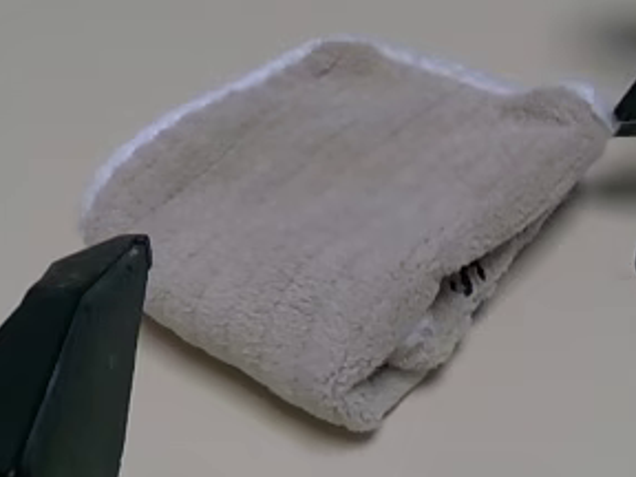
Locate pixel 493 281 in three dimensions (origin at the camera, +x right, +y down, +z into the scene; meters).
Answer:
(0.057, 0.014, 0.288)

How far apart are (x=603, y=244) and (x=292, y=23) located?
222 millimetres

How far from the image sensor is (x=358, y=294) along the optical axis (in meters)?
0.256

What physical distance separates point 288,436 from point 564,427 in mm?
79

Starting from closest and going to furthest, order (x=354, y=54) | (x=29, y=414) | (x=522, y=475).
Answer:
(x=29, y=414) → (x=522, y=475) → (x=354, y=54)

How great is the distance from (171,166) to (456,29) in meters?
0.208

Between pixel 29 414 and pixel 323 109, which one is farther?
pixel 323 109

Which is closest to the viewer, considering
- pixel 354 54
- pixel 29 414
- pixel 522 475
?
pixel 29 414

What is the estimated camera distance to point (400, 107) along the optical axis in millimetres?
319

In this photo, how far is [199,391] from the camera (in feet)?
0.887

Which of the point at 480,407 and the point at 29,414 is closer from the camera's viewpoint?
the point at 29,414

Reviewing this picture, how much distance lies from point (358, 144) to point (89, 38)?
0.226 metres

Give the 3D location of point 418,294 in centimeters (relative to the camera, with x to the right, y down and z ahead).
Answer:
(3.0, 1.7, 26.0)

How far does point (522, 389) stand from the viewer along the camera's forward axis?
262 mm

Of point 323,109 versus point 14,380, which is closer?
point 14,380

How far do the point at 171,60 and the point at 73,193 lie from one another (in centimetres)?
11.1

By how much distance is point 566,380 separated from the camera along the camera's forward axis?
26.4cm

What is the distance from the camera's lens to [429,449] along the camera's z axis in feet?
0.816

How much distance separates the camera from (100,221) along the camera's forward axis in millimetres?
289

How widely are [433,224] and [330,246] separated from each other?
35 millimetres

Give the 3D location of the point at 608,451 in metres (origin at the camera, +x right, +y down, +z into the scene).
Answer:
(0.080, 0.059, 0.244)

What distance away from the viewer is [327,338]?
251 mm

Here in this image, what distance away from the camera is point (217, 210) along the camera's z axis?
0.279 m
